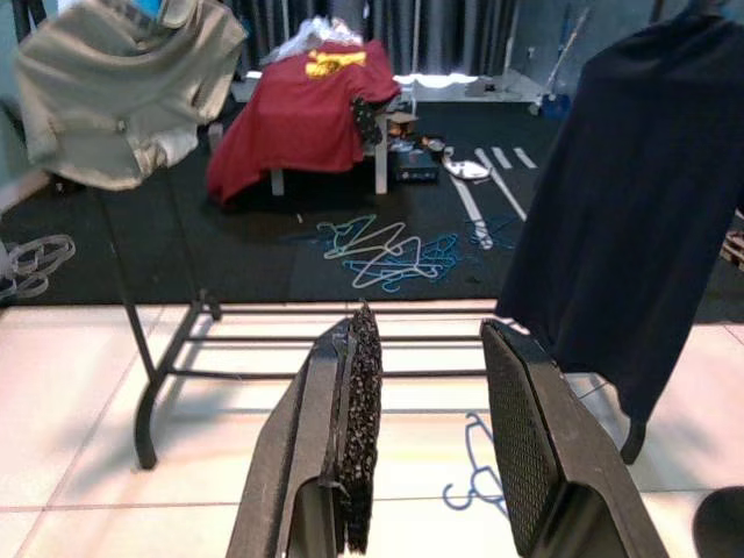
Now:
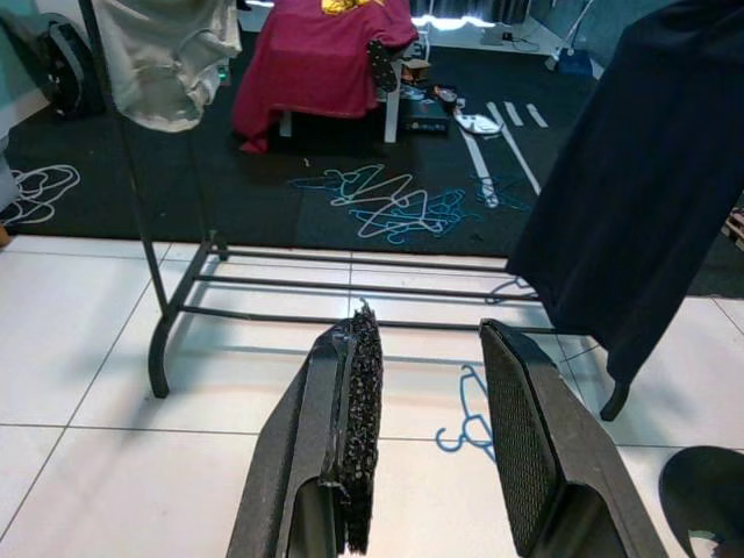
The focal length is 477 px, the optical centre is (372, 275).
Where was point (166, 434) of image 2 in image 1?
[153, 509]
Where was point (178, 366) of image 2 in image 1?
[168, 435]
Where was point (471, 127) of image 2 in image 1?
[460, 173]
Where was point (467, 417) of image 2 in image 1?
[476, 470]
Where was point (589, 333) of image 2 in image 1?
[595, 369]
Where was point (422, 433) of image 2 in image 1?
[428, 490]
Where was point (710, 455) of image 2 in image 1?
out of view
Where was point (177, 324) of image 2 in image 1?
[166, 390]
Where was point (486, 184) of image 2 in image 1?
[479, 226]
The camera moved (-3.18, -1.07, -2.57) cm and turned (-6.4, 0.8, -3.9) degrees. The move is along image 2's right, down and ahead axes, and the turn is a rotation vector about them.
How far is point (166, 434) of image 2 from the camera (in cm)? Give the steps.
In image 1: (153, 509)
Lens distortion: small
Without the rotation = (153, 509) rotated by (6.4, -0.8, 3.9) degrees = (142, 433)
Disparity in x = 142 - 166 = -24 px
Pixels from centre = 142 - 372 = -230 px
Depth = (focal length * move right - pixels from centre * move ahead) / disparity = (477 * (-3.18) - (-230) * (-2.57)) / (-24) = (-1516.86 - 591.1) / (-24) = -2107.96 / (-24) = 87.8 cm
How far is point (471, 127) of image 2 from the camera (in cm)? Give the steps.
In image 1: (460, 173)
Lens distortion: small
Without the rotation = (460, 173) rotated by (6.4, -0.8, 3.9) degrees = (464, 122)
Disparity in x = 464 - 471 = -7 px, too small to triangulate
Depth by eye ≈ 204.6 cm
